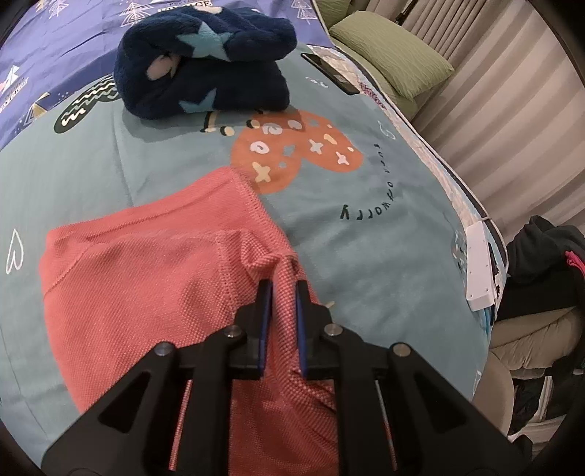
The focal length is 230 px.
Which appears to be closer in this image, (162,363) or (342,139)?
(162,363)

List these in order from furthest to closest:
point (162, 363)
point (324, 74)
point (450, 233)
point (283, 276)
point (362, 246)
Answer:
1. point (324, 74)
2. point (450, 233)
3. point (362, 246)
4. point (283, 276)
5. point (162, 363)

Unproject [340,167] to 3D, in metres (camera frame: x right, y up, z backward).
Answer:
(0.059, 0.064, -0.219)

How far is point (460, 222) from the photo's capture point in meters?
0.354

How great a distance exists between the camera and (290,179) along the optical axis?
193 mm

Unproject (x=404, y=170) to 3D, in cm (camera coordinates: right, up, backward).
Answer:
(18.0, 9.0, -28.9)

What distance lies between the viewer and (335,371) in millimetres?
67

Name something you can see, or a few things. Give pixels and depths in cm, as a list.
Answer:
- coral knit garment (139,293): 11.8 cm
- teal bedspread (384,264): 18.6 cm

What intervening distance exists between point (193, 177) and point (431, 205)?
311 mm

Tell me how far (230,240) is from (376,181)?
0.174m

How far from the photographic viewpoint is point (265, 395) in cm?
10.4

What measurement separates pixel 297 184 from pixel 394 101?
0.754 meters

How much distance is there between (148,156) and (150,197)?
46 millimetres

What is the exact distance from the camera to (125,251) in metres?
0.120

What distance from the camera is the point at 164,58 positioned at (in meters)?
0.139

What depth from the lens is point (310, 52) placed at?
424 millimetres

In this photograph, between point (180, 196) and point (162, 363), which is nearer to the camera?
point (162, 363)

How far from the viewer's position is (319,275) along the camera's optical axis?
165 millimetres
